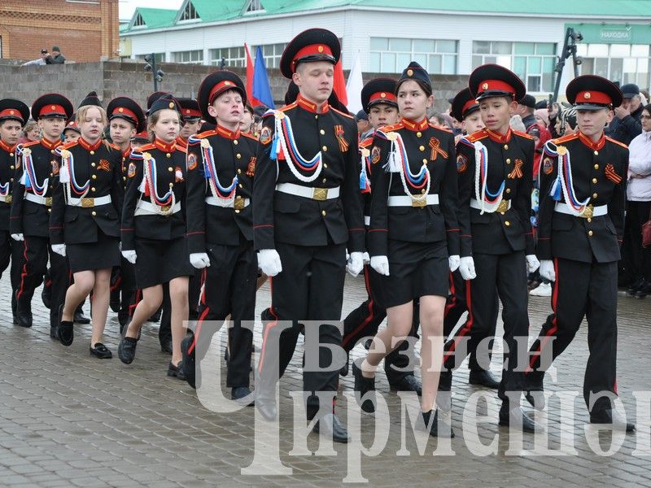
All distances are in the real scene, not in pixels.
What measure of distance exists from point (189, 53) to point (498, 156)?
2226 inches

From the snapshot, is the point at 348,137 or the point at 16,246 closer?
the point at 348,137

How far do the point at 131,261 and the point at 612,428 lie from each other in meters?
3.78

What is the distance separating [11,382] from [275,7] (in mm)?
50807

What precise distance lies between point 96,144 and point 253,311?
2638mm

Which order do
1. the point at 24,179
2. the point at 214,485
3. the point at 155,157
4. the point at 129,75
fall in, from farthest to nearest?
1. the point at 129,75
2. the point at 24,179
3. the point at 155,157
4. the point at 214,485

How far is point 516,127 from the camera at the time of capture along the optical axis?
12.2 m

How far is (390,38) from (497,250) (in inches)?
1843

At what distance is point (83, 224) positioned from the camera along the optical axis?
30.6ft

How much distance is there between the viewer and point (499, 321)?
37.3 feet

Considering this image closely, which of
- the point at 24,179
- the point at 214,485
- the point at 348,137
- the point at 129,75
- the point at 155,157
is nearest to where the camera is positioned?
the point at 214,485

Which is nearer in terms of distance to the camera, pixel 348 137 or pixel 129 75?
pixel 348 137

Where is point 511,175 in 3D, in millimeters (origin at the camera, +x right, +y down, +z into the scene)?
(1192, -441, 7262)

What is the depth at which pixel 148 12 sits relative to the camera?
66841 millimetres

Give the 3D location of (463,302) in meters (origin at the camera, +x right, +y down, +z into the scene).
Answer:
(0.93, 0.39, 7.61)

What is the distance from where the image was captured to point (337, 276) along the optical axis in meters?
6.94

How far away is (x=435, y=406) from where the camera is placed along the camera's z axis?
22.9 feet

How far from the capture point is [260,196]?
22.2 ft

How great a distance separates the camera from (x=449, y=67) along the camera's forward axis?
54238mm

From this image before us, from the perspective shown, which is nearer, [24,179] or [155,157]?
[155,157]

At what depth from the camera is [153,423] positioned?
274 inches

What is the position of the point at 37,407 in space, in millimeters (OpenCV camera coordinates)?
(-1866, 1060, 7314)

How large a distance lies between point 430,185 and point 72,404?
108 inches
